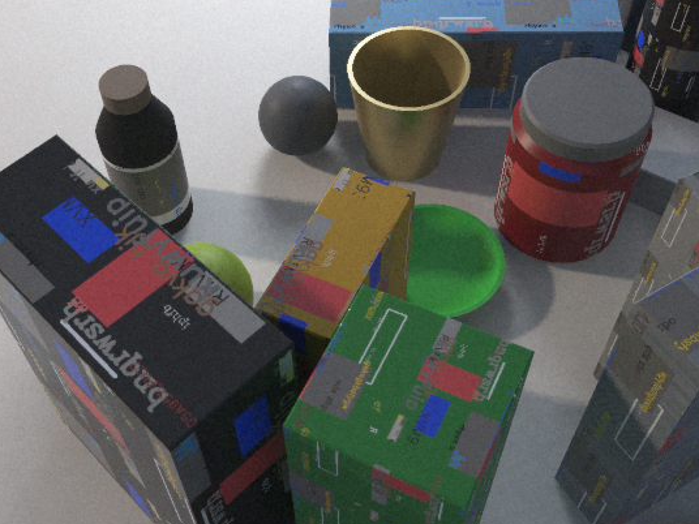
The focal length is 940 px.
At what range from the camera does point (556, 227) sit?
0.59 m

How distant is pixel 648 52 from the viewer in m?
0.65

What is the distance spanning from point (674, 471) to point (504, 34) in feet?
1.03

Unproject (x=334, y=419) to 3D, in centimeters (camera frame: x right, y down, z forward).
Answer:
(-0.6, 5.7, 34.1)

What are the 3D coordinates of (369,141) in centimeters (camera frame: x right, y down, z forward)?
(1.3, -8.3, 64.5)

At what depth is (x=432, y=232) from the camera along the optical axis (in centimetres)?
63.7

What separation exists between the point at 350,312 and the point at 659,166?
1.122 ft

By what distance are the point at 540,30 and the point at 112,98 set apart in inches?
11.60

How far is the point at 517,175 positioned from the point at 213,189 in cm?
21.6

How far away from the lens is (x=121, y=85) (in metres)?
0.55

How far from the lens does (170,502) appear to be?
414 millimetres

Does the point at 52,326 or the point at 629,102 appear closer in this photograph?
the point at 52,326

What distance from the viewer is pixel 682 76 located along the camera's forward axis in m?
0.64

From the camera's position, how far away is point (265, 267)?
0.63 meters

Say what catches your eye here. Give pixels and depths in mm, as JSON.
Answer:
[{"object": "bottle", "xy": [142, 147], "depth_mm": 570}, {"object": "ball", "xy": [297, 115], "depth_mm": 641}, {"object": "box", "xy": [399, 447], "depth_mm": 335}]

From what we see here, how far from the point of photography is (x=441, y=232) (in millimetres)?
637
